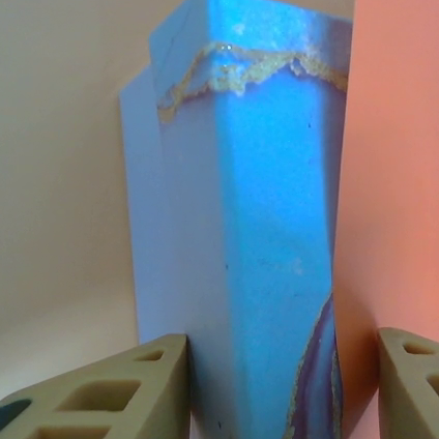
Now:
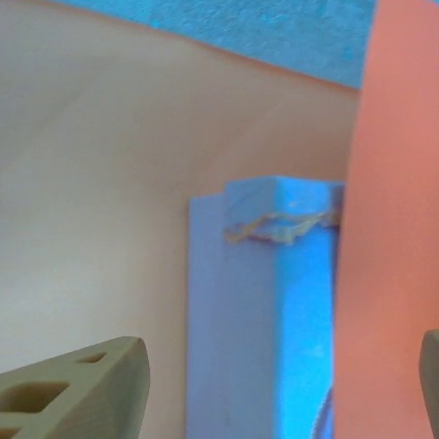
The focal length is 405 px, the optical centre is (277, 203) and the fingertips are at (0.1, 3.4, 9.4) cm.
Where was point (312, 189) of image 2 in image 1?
[269, 10]
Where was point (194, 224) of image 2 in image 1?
[129, 124]
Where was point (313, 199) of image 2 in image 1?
[273, 26]
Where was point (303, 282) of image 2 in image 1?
[269, 153]
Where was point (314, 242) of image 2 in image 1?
[283, 98]
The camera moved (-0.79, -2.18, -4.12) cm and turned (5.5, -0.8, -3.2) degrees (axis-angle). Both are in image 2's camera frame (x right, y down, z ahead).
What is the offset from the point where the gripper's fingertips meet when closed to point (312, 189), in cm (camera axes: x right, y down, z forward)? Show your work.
In image 1: (269, 10)
Lens distortion: small
Corrected for the turn = (269, 10) rotated by (-5.5, 0.8, 3.2) degrees = (284, 56)
Disparity in y = 56 - 189 = -133 px
Pixels from centre = 56 - 203 = -147 px
Depth = (focal length * move down - pixels from centre * move ahead) / disparity = (405 * (-2.18) - (-147) * (-4.12)) / (-133) = (-882.9 - 605.64) / (-133) = -1488.54 / (-133) = 11.2 cm
Right of the camera = (x - centre x) * depth / focal length = (312 - 277) * 11.2 / 405 = 1.0 cm
Down from the camera = (y - centre y) * depth / focal length = (189 - 203) * 11.2 / 405 = -0.4 cm
From the fingertips = (right, down, depth) - fingertips = (1.0, -0.4, 11.2) - (0.1, 3.4, 9.4) = (0.9, -3.8, 1.8) cm
Between the fingers? no
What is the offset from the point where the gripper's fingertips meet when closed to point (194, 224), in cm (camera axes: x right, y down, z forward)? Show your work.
In image 1: (129, 124)
Lens distortion: small
Corrected for the turn = (129, 124) rotated by (-5.5, 0.8, 3.2) degrees = (141, 156)
Disparity in y = 156 - 224 = -68 px
Pixels from centre = 156 - 203 = -47 px
Depth = (focal length * move down - pixels from centre * move ahead) / disparity = (405 * (-2.18) - (-47) * (-4.12)) / (-68) = (-882.9 - 193.64) / (-68) = -1076.54 / (-68) = 15.8 cm
Right of the camera = (x - centre x) * depth / focal length = (194 - 277) * 15.8 / 405 = -3.2 cm
Down from the camera = (y - centre y) * depth / focal length = (224 - 203) * 15.8 / 405 = 0.8 cm
From the fingertips = (right, down, depth) - fingertips = (-3.2, 0.8, 15.8) - (0.1, 3.4, 9.4) = (-3.3, -2.6, 6.4) cm
Between the fingers? no
